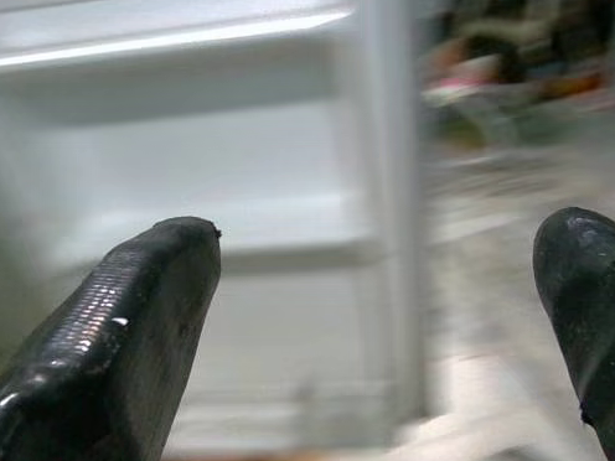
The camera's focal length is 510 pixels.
the spot at 127,263 depth from viewpoint	7.4 centimeters
3D distance between the spot at 610,332 and the spot at 127,263	7.1 centimeters
the spot at 583,381 / the spot at 187,356 distance	6.5 centimeters
